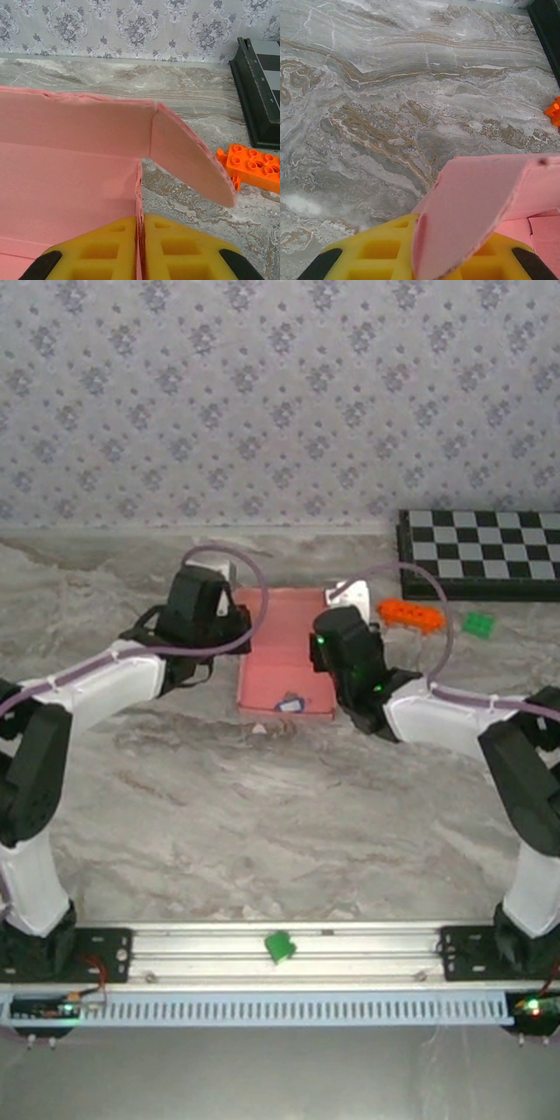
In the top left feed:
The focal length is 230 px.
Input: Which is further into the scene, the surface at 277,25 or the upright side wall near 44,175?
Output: My answer is the surface at 277,25.
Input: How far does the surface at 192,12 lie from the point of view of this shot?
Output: Estimated at 33.9 cm.
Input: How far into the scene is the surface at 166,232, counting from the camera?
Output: Around 7.5 cm.
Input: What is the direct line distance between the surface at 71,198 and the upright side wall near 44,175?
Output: It comes to 2.0 cm.
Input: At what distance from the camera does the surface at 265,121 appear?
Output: 25.1 cm, roughly.
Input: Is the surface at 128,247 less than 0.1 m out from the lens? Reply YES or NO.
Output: YES
